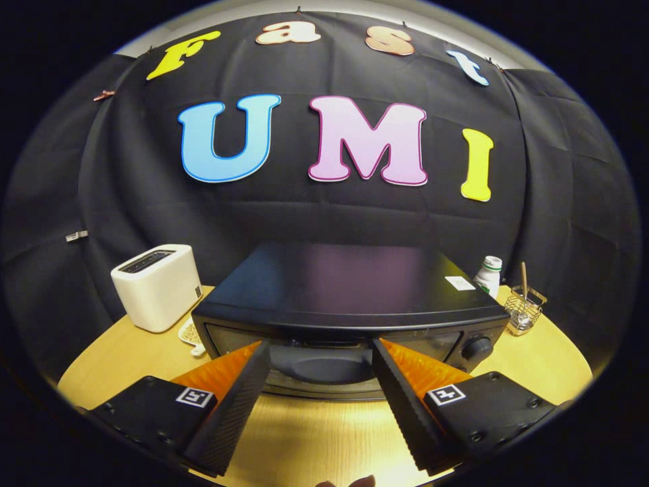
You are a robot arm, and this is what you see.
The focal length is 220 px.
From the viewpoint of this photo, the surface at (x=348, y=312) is 184mm away.
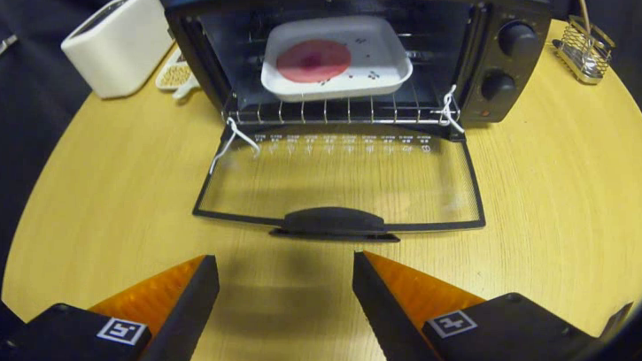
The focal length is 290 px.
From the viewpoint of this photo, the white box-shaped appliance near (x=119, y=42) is 337mm away.
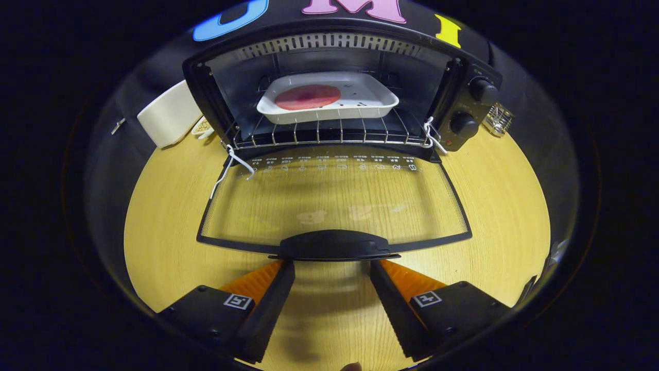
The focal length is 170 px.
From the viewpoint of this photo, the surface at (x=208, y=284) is 137mm away.
